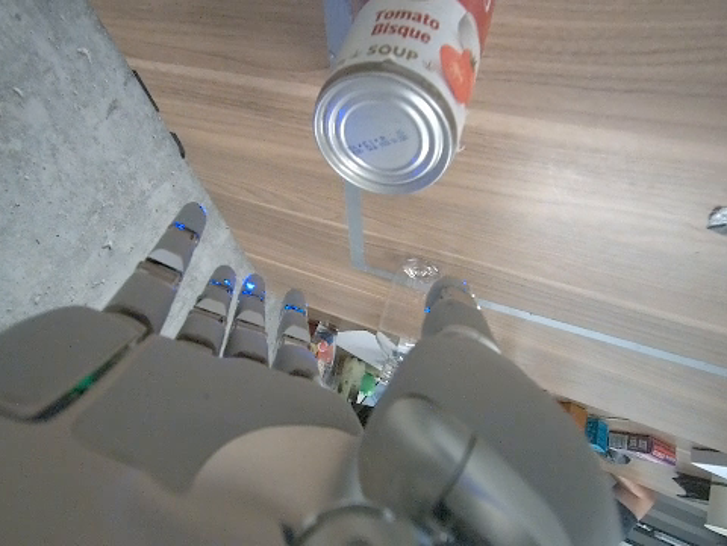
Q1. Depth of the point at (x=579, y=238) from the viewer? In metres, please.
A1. 0.321 m

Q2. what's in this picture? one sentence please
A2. a gray robot hand with small blue lights on its fingers is near a tomato bisque soup can on a wood-grain surface, with some clutter in the background.

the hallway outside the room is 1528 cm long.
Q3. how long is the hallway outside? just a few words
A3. 1528 cm long

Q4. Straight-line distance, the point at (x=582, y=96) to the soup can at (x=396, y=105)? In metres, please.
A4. 0.151 m

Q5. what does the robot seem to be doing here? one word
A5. grasping

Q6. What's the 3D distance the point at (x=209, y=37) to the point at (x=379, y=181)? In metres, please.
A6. 0.199 m

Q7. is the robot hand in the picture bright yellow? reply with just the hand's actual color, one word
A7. gray

